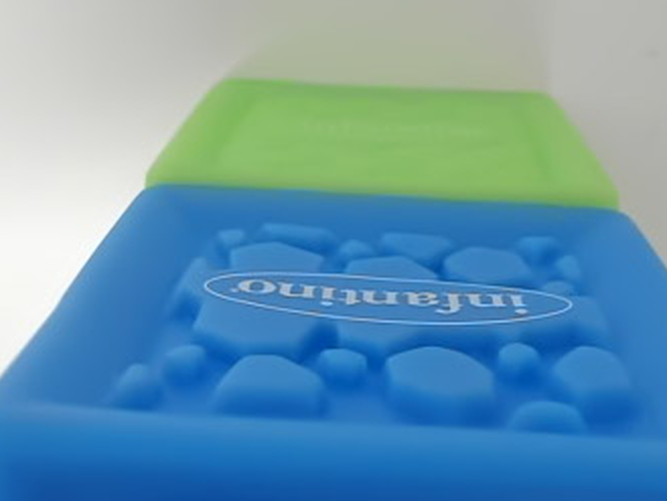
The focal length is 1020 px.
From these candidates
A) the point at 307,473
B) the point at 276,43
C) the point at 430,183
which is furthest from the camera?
the point at 276,43

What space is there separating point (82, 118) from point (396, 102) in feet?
0.167

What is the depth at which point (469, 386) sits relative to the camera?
0.075 m

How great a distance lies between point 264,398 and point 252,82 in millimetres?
94

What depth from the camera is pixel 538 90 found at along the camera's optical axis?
0.159 metres

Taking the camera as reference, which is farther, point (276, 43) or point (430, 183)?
point (276, 43)

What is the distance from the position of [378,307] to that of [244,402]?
0.057ft

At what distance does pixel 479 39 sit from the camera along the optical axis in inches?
6.18

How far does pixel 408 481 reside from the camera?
6.9 centimetres

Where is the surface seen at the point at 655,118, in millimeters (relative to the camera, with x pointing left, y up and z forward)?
(-51, 21, 160)

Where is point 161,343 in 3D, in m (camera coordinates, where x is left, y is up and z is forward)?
(0.013, -0.007, 0.082)

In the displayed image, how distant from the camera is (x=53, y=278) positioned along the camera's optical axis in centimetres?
17.5

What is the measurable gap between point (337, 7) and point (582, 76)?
40mm

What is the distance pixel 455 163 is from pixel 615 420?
57mm

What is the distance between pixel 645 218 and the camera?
166 millimetres

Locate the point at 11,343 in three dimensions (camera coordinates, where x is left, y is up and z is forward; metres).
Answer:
(0.055, -0.016, 0.179)

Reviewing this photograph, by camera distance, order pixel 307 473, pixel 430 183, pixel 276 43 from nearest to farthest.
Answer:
1. pixel 307 473
2. pixel 430 183
3. pixel 276 43

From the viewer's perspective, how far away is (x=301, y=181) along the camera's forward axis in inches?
4.56

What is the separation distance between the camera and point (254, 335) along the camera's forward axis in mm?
80

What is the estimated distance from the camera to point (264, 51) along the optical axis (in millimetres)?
159

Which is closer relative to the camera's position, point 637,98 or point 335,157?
point 335,157
